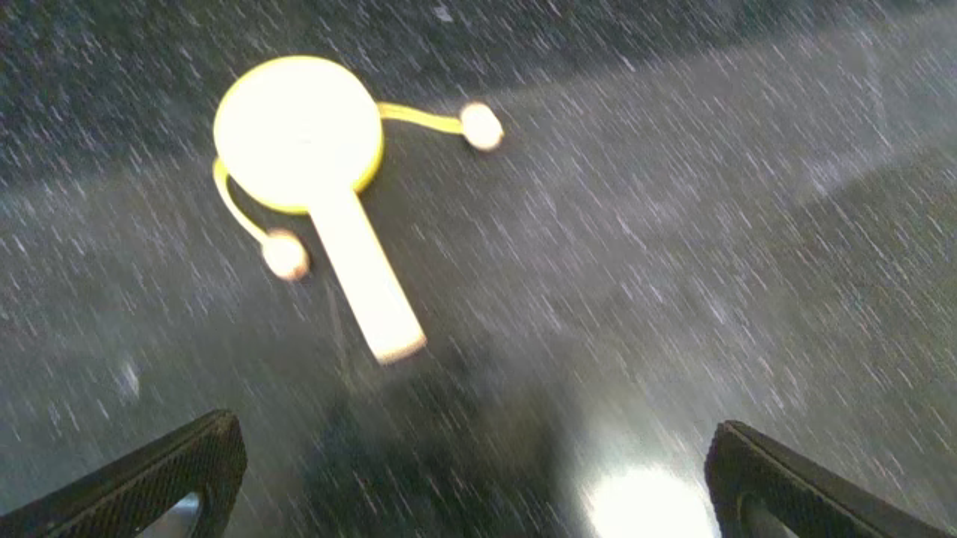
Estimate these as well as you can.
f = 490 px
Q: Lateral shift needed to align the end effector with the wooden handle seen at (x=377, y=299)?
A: About 0.03 meters left.
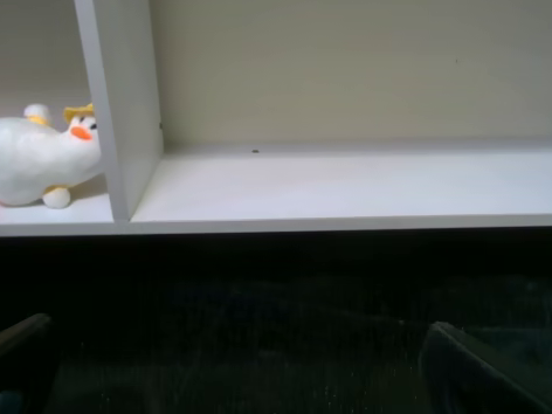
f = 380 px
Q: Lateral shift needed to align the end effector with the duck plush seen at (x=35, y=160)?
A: About 0.17 meters left.
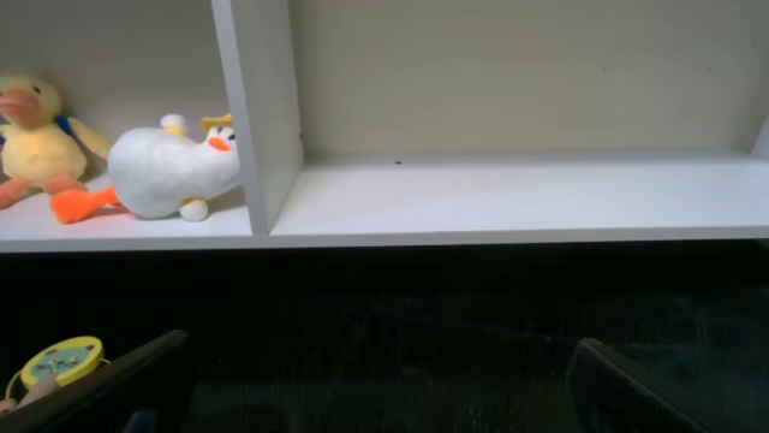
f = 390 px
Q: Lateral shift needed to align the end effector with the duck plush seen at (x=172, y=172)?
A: About 0.17 meters left.
